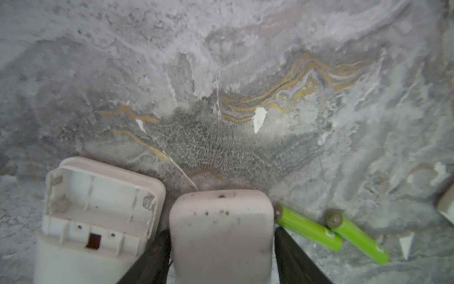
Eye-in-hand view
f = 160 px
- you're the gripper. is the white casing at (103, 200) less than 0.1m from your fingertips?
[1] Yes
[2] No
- 1
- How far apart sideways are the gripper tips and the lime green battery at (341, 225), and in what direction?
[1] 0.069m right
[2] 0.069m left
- 1
